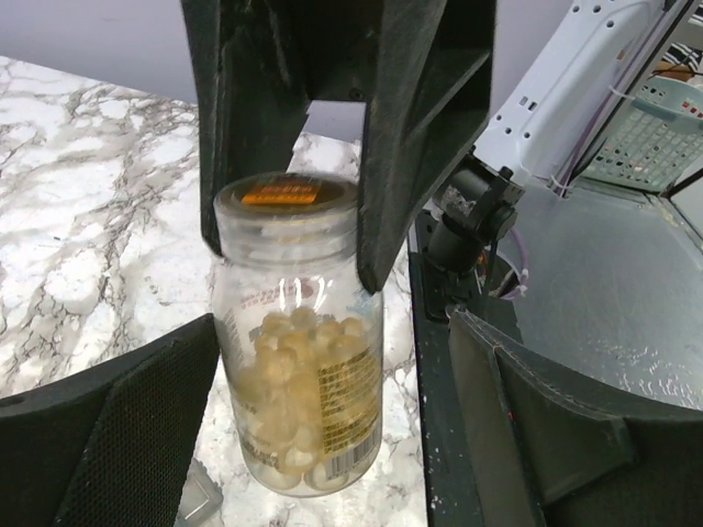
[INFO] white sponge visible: No.
[INFO] camera proximity point (406, 356) vs point (222, 407): point (222, 407)
[INFO] more distant of point (158, 163) / point (36, 228): point (158, 163)
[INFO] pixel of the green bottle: Not in view.
